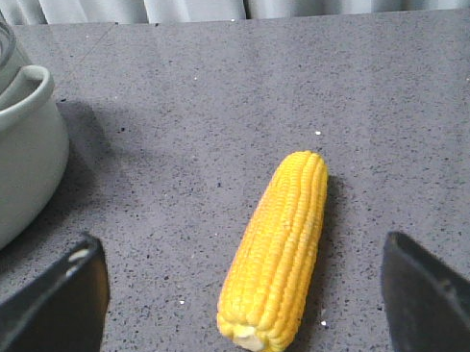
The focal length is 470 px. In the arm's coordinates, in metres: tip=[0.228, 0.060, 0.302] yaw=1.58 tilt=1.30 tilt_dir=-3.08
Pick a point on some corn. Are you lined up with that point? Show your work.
Corn: at (279, 250)
Where the gripper would land if lowered vertically: below the image
Error right in the image ≈ 0.000 m
Error up in the image ≈ 0.116 m
Image right, in the arm's axes = (cos(yaw), sin(yaw)) = (cos(1.58), sin(1.58)) = (-0.009, 1.000)
Image up, in the arm's axes = (-sin(yaw), cos(yaw)) = (-1.000, -0.009)
Move = error right · image right + error up · image up = 0.000 · (-0.009, 1.000) + 0.116 · (-1.000, -0.009) = (-0.116, -0.001) m
Target = tip + move = (0.228, 0.060) + (-0.116, -0.001) = (0.112, 0.059) m
Distance to move = √((-0.116)² + (-0.001)²) = 0.116 m
Lined up (within 0.02 m)? 0.116 ≥ 0.02, so no
